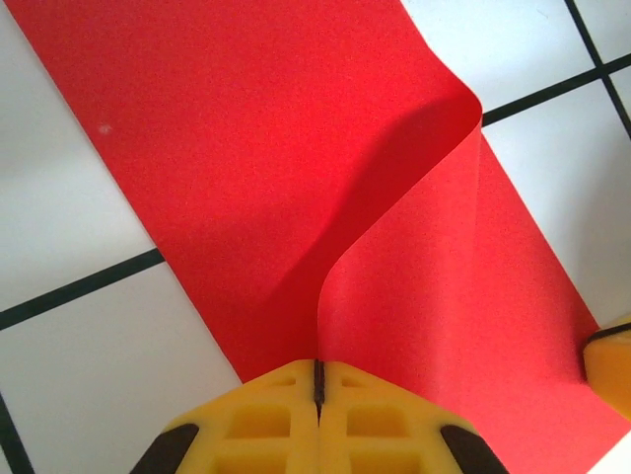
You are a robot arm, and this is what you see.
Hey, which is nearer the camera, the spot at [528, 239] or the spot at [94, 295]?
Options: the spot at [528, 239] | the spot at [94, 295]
the spot at [94, 295]
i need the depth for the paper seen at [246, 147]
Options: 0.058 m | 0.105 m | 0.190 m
0.105 m
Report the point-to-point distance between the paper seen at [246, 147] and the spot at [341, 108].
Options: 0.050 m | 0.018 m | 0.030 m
0.030 m
